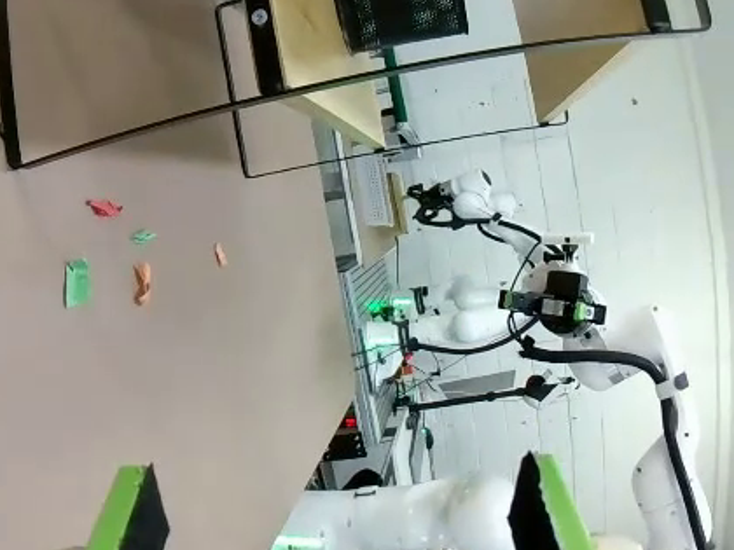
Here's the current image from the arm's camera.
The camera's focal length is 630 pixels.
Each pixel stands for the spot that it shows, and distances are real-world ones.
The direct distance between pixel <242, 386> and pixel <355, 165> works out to 1481 millimetres.
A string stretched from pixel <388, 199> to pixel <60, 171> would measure 1946 millimetres.
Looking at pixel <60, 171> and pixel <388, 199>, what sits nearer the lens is pixel <60, 171>.
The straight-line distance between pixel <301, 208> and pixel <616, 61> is 625 millimetres.
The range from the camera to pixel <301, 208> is 926 millimetres.
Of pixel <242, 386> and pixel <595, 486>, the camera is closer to pixel <242, 386>.
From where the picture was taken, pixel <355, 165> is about 1996 millimetres away.
